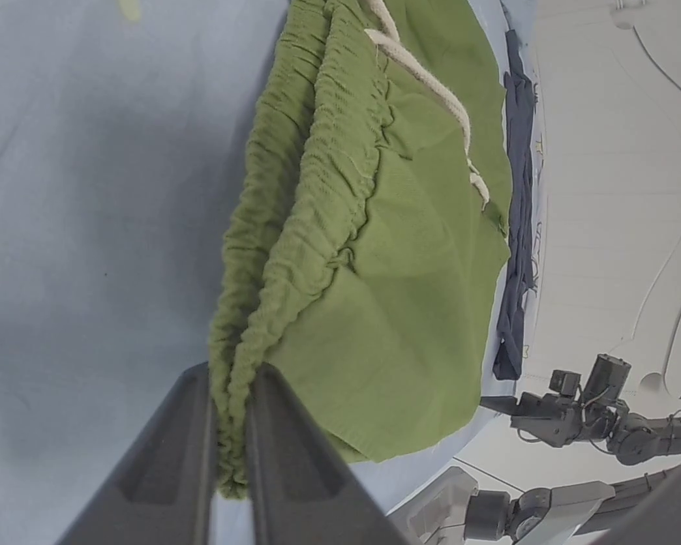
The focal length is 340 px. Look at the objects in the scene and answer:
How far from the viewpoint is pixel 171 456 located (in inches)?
2.40

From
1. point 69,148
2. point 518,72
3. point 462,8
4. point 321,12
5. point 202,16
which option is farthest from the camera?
point 518,72

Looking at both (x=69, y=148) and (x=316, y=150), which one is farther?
(x=316, y=150)

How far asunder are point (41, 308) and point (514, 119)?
2.557ft

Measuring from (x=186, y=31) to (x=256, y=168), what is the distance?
5.5 centimetres

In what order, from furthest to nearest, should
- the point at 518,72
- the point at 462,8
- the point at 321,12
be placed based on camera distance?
the point at 518,72, the point at 462,8, the point at 321,12

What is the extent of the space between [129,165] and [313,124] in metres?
0.06

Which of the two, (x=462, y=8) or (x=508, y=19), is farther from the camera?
(x=508, y=19)

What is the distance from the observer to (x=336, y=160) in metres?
0.11

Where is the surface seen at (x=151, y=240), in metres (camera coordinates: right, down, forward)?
(-0.057, -0.008, 0.093)

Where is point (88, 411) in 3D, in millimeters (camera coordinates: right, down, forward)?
(-73, 48, 84)

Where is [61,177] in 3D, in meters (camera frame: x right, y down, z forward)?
(-0.072, -0.023, 0.066)

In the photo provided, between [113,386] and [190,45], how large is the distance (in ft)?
0.39

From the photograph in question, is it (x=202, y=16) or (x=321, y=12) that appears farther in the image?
(x=321, y=12)

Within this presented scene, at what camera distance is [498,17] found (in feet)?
2.07

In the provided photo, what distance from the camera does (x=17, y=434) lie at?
6.5 centimetres

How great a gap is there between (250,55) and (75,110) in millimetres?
73

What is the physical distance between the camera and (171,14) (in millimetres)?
80

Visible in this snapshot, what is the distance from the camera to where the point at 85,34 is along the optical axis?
0.06 metres

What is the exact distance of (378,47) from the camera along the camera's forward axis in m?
0.14

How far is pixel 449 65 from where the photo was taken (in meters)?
0.23

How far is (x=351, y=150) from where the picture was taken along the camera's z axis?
4.70 inches

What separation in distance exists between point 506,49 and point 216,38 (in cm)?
84.4
